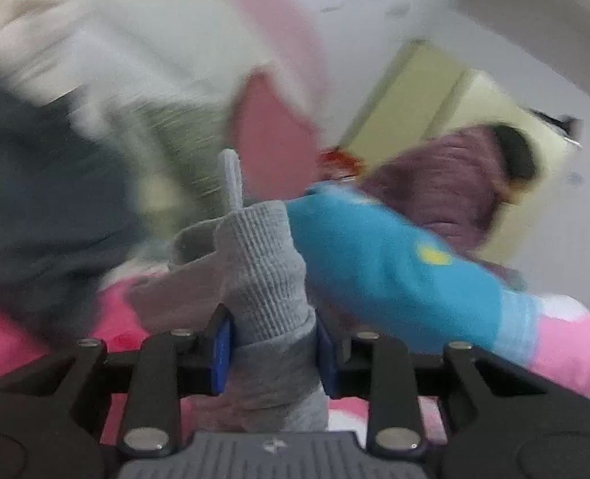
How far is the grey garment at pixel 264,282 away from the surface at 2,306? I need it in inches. 9.9 in
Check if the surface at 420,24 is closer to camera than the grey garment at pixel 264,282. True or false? false
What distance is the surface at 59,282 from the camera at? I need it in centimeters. 31.8 cm
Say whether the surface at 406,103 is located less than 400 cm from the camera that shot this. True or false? true
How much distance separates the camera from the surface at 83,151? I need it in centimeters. 41.3 cm
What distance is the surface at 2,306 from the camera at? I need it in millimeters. 263 mm
